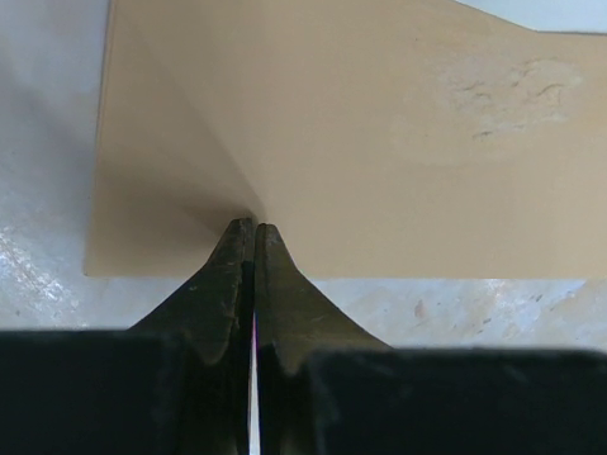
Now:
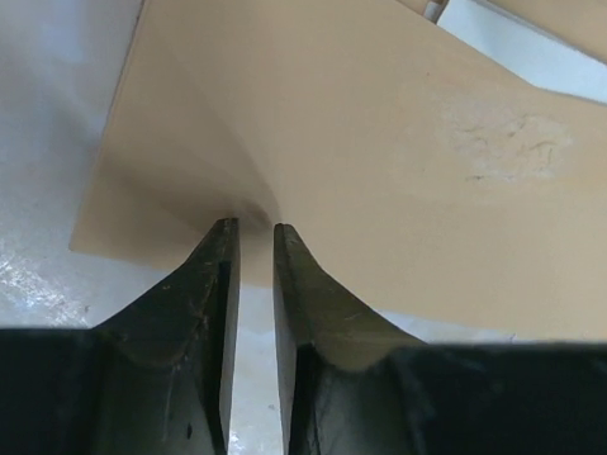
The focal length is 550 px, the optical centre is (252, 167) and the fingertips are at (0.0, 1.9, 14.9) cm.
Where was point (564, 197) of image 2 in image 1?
[574, 139]
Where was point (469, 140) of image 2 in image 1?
[470, 97]
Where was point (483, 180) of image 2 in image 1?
[491, 135]
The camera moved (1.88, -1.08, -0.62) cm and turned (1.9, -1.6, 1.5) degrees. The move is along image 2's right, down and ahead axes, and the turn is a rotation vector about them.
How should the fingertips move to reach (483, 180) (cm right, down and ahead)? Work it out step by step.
In image 1: (491, 135)
Lens distortion: small
Without the rotation = (491, 135) rotated by (-1.9, 1.6, -1.5) degrees = (508, 146)
Shift in y = 146 − 180 = -34 px
Pixels from centre = 146 − 167 = -21 px
Depth = (focal length × move down − pixels from centre × move ahead) / shift = (550 × (-1.08) − (-21) × (-0.62)) / (-34) = (-594 − 13.02) / (-34) = -607.02 / (-34) = 17.9 cm
Right of the camera = (x − centre x) × depth / focal length = (483 − 252) × 17.9 / 550 = 7.5 cm
Down from the camera = (y − centre y) × depth / focal length = (180 − 167) × 17.9 / 550 = 0.4 cm
From the fingertips = (right, down, depth) − fingertips = (7.5, 0.4, 17.9) − (0.0, 1.9, 14.9) = (7.5, -1.5, 3.0) cm
Would the fingertips close on that exact spot? no
